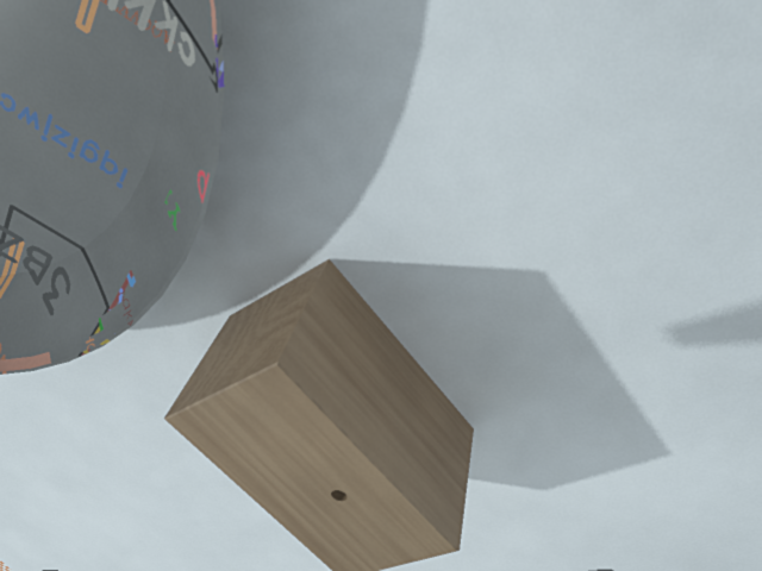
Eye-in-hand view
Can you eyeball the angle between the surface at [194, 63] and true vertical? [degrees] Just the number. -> 47
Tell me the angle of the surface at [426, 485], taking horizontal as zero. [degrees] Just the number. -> 90
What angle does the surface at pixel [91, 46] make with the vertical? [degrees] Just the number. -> 90
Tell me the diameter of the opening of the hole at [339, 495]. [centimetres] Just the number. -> 0.5
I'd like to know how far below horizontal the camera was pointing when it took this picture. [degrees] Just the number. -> 53
